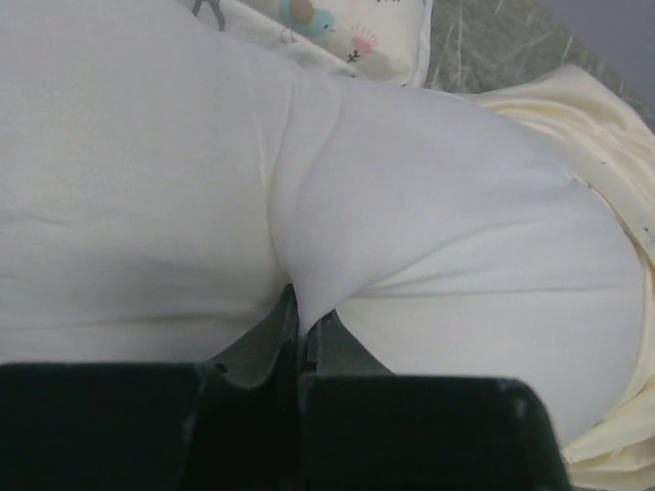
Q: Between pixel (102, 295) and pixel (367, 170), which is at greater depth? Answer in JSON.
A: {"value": "pixel (367, 170)"}
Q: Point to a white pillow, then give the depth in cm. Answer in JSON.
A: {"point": [154, 184], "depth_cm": 16.9}
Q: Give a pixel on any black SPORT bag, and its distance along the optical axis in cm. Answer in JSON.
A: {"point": null, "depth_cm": null}
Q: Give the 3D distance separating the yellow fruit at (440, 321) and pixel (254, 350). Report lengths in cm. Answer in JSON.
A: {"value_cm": null}
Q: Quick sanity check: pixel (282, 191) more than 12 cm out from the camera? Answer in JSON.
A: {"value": true}
